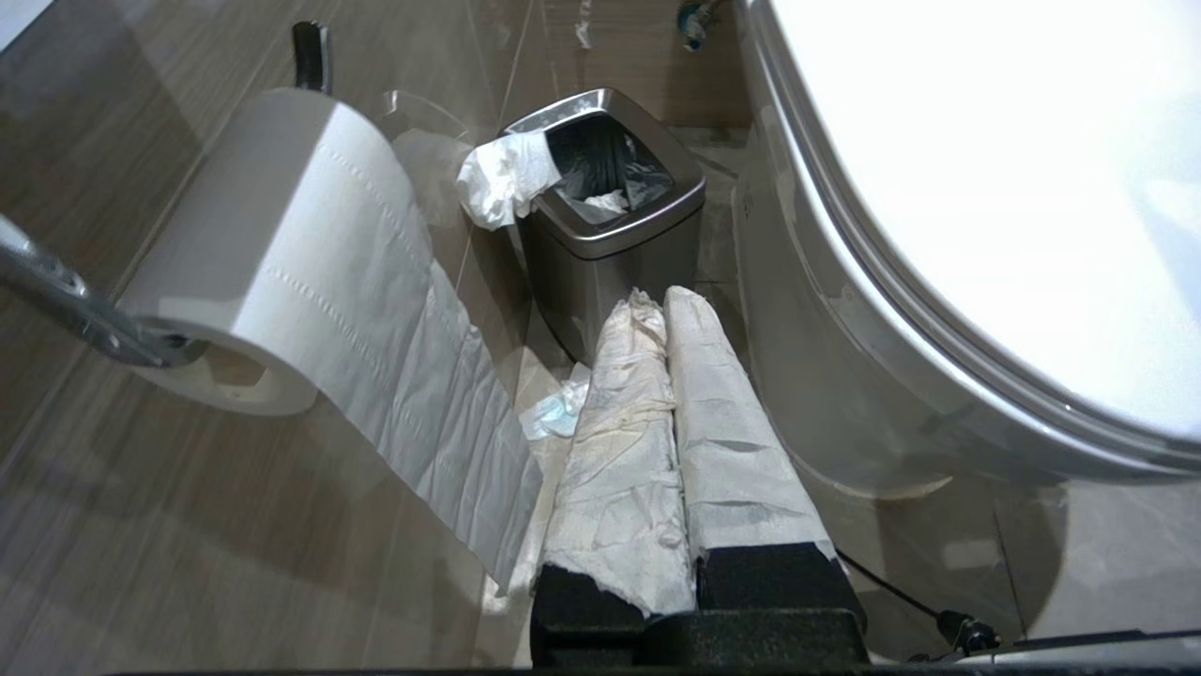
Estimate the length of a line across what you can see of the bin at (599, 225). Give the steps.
Real span ≈ 20.9 cm
Edge pixels: (522, 243), (703, 202)
Span in pixels = sqrt((703 - 522)^2 + (243 - 202)^2) = 186 px
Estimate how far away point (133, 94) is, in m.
0.224
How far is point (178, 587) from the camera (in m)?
0.262
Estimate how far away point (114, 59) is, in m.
0.216
